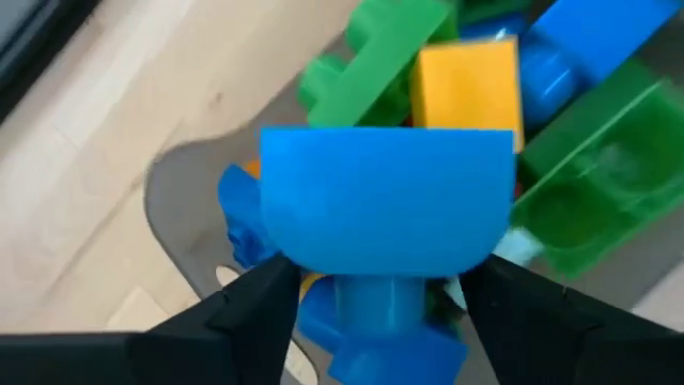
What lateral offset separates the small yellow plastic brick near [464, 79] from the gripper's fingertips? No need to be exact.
right by 0.03 meters
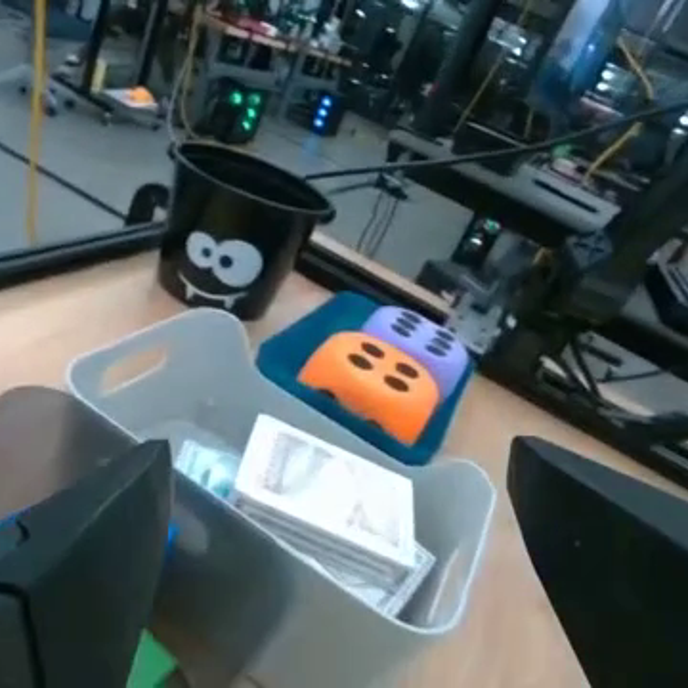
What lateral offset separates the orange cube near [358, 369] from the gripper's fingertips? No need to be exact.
right by 0.04 meters
